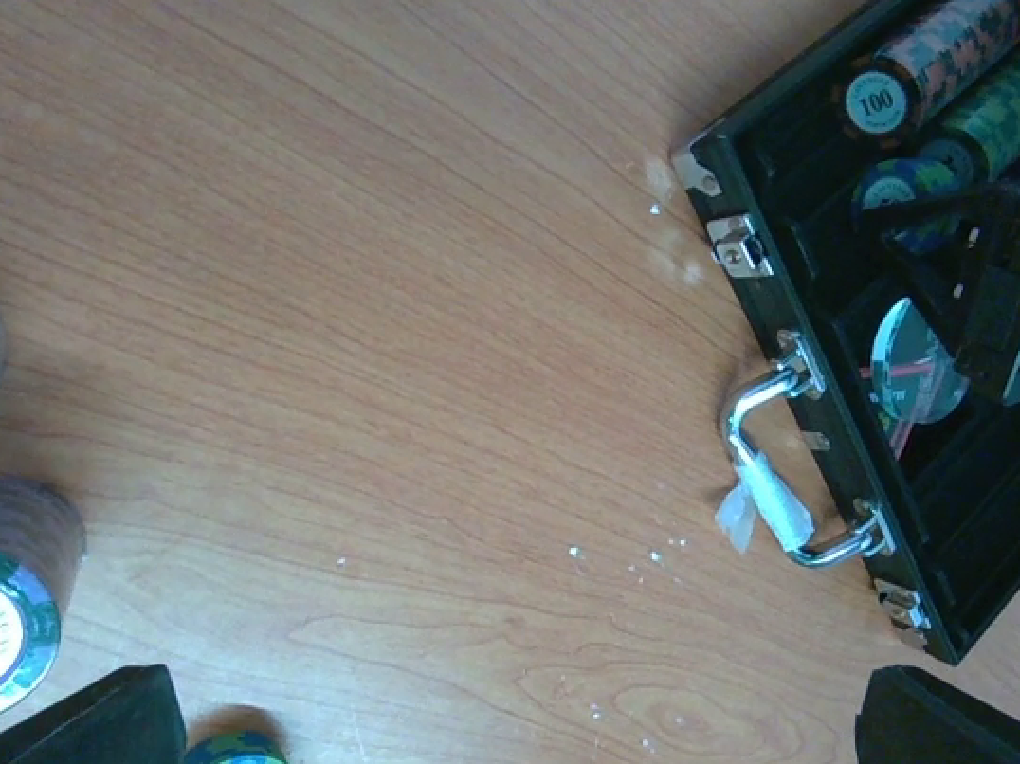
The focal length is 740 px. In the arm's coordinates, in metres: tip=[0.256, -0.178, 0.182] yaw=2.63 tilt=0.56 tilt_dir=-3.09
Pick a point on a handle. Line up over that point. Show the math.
Handle: pixel (797, 376)
Going straight down, the gripper lands at: (277, 485)
Gap right in the image ≈ 0.205 m
Gap up in the image ≈ 0.033 m
Image right, in the arm's axes = (cos(yaw), sin(yaw)) = (cos(2.63), sin(2.63)) = (-0.872, 0.490)
Image up, in the arm's axes = (-sin(yaw), cos(yaw)) = (-0.490, -0.872)
Move = gap right * image right + gap up * image up = 0.205 * (-0.872, 0.490) + 0.033 * (-0.490, -0.872) = (-0.195, 0.072) m
Goal = tip + move = (0.256, -0.178) + (-0.195, 0.072) = (0.061, -0.106) m
Length of the move = sqrt((-0.195)^2 + 0.072^2) = 0.208 m
Lined up to begin with (within 0.02 m)? 0.208 >= 0.02, so no
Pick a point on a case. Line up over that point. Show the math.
Case: pixel (958, 518)
Going straight down, the gripper lands at: (277, 485)
Gap right in the image ≈ 0.332 m
Gap up in the image ≈ -0.043 m
Image right, in the arm's axes = (cos(yaw), sin(yaw)) = (cos(2.63), sin(2.63)) = (-0.872, 0.490)
Image up, in the arm's axes = (-sin(yaw), cos(yaw)) = (-0.490, -0.872)
Move = gap right * image right + gap up * image up = 0.332 * (-0.872, 0.490) + (-0.043) * (-0.490, -0.872) = (-0.268, 0.200) m
Goal = tip + move = (0.256, -0.178) + (-0.268, 0.200) = (-0.012, 0.022) m
Length of the move = sqrt((-0.268)^2 + 0.200^2) = 0.334 m
Lined up to begin with (within 0.02 m)? 0.334 >= 0.02, so no
